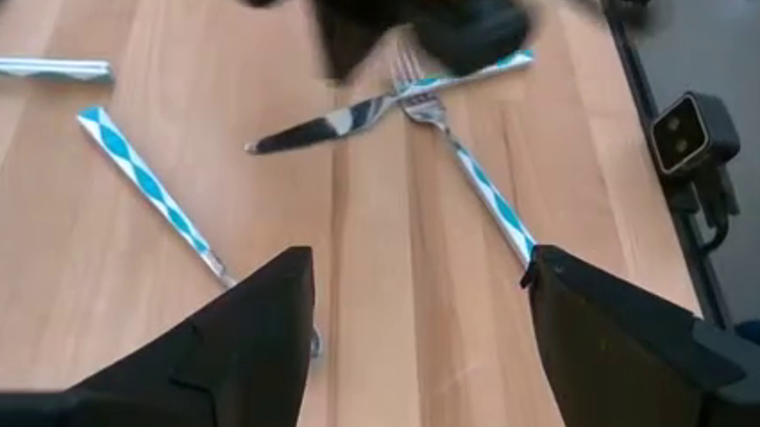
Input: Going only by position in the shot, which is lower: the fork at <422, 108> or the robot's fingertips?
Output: The robot's fingertips
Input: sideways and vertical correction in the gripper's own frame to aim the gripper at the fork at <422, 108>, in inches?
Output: Right by 0.9 in, then down by 1.4 in
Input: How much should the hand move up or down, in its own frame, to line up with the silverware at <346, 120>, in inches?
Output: Down by 1.6 in
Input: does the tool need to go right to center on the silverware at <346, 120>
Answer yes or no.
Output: No
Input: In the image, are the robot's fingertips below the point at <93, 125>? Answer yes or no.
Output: Yes
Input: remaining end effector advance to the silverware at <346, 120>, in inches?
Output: 10.9 in
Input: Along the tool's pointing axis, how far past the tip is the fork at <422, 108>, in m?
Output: 0.291 m
